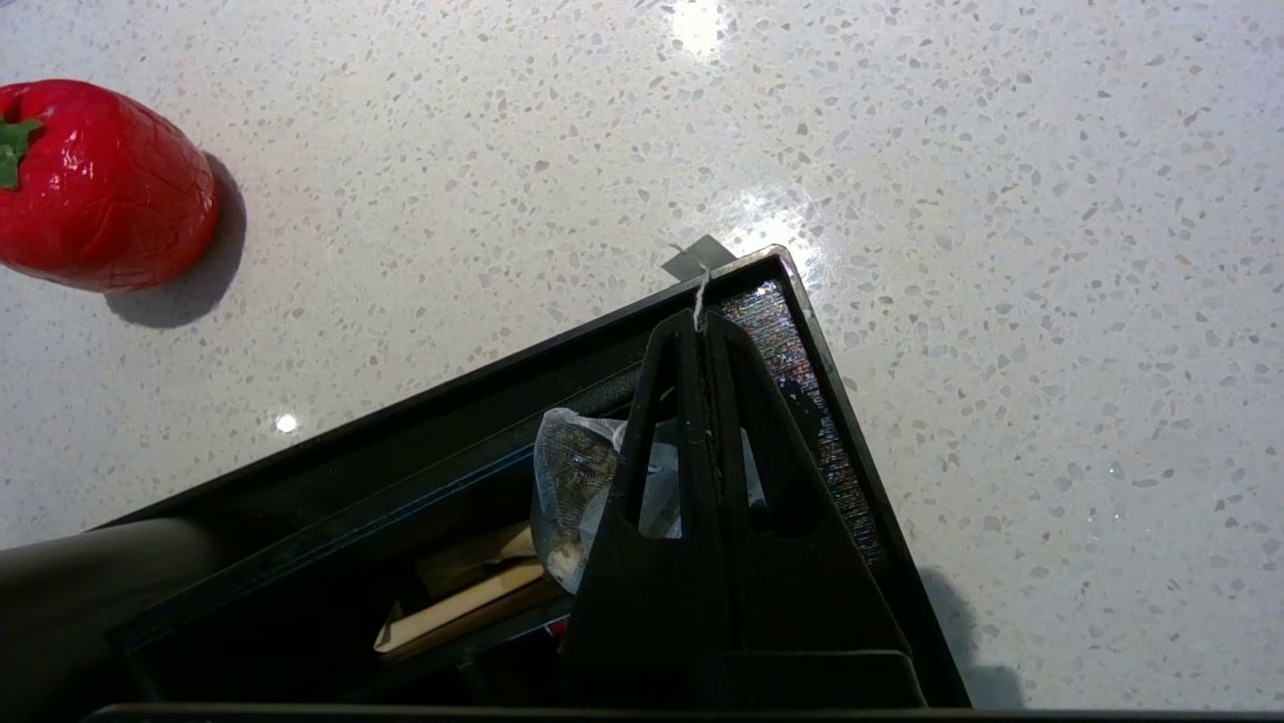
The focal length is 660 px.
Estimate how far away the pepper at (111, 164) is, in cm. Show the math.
Physical size ~ 6.8 cm
Endpoints: (111, 90), (111, 291)
Size in the image = 291 - 90 = 201 px
Depth = focal length * physical size / size in the image = 660 * 6.8 / 201 = 22.3 cm
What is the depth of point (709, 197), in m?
0.214
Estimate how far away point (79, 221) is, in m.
0.204
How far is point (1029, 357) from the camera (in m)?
0.191
